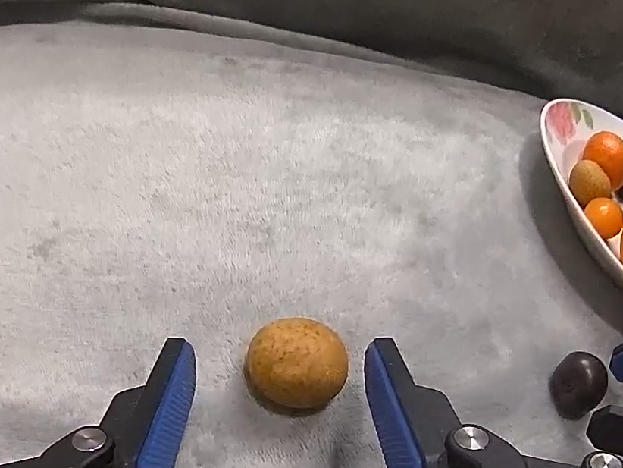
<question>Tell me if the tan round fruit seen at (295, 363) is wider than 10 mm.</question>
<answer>yes</answer>
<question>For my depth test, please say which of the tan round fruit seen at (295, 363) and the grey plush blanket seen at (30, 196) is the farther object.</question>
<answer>Probably the grey plush blanket.</answer>
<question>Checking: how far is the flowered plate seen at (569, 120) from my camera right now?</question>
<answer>250 mm.</answer>
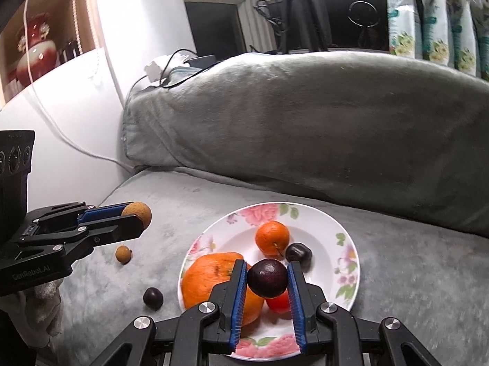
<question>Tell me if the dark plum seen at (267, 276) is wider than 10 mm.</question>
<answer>yes</answer>
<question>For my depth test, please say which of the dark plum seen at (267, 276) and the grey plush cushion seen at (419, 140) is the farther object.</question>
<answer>Probably the grey plush cushion.</answer>
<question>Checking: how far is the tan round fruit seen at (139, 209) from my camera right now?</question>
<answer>146 mm.</answer>
